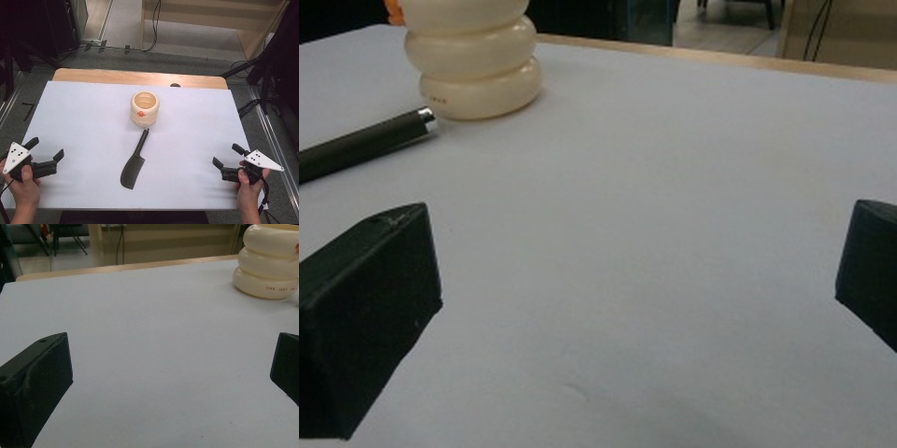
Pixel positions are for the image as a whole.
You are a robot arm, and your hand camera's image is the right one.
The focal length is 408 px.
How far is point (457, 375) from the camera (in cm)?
14.9
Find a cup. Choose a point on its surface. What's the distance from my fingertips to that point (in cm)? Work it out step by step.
Where the fingertips would meet: at (640, 247), depth ~ 11.2 cm
Cup: at (472, 56), depth ~ 29.3 cm
Ahead = object depth - fingertip depth = 29.3 - 11.2 = 18.1 cm
Right of the fingertips ~ -10.8 cm
Down from the fingertips ~ -12.7 cm
Distance = sqrt(ahead**2 + right**2 + down**2) = sqrt(18.1**2 + (-10.8)**2 + (-12.7)**2) = 24.6 cm
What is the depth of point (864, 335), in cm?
14.8
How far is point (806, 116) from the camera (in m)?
0.292
